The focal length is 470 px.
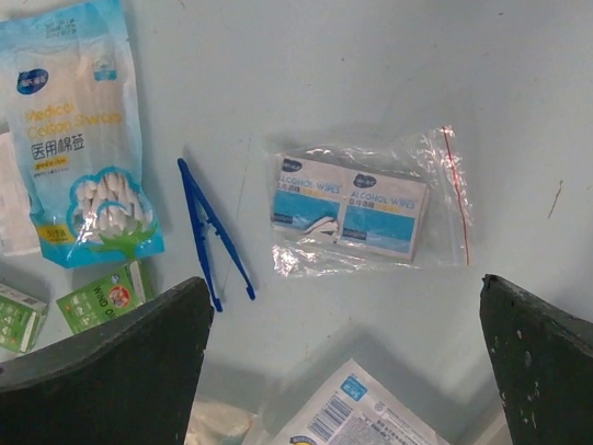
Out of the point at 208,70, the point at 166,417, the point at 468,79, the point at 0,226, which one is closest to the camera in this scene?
the point at 166,417

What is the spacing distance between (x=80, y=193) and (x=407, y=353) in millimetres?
245

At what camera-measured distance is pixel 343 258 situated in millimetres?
314

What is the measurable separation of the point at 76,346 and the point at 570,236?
0.967ft

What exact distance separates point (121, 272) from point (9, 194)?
0.333ft

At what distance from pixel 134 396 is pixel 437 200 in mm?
246

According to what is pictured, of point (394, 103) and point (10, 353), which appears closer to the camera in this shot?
point (394, 103)

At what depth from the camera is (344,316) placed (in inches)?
12.54

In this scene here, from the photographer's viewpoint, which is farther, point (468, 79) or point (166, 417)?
point (468, 79)

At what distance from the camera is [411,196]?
30.3cm

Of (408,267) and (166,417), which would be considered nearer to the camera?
(166,417)

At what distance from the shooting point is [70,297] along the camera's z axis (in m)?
0.337

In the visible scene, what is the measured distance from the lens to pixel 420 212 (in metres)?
0.303

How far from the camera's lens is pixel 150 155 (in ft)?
1.114

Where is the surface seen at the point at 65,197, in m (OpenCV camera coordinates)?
(-0.154, -0.016, 0.334)

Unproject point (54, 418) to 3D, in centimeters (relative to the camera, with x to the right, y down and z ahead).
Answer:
(-3.6, 2.9, 7.3)

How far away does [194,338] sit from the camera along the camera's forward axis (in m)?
0.136

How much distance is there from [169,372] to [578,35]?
0.310 m

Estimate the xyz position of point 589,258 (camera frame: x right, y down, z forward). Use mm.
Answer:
(191, 23, 287)

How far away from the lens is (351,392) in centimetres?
30.1

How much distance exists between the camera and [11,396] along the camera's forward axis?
6.5cm

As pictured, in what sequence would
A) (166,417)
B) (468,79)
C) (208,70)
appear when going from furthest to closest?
1. (208,70)
2. (468,79)
3. (166,417)

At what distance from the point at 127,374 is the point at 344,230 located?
227 mm
